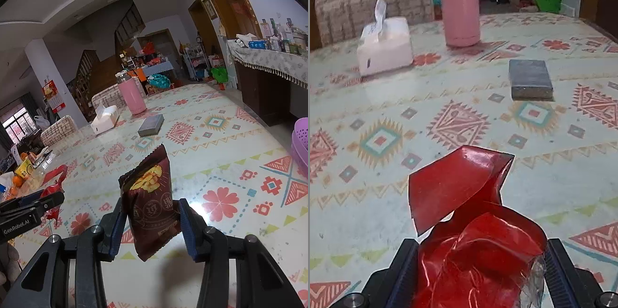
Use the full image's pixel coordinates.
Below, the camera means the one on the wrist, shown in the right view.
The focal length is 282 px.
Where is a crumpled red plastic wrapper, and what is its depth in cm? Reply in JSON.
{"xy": [475, 271], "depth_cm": 10.7}
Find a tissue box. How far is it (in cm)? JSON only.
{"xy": [385, 46], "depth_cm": 40.4}
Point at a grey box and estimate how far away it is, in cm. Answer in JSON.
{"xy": [530, 78], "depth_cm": 36.1}
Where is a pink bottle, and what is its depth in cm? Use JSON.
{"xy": [460, 0], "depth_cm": 42.2}
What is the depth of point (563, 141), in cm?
29.9
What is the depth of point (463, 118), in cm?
33.2
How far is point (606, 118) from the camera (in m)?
0.327
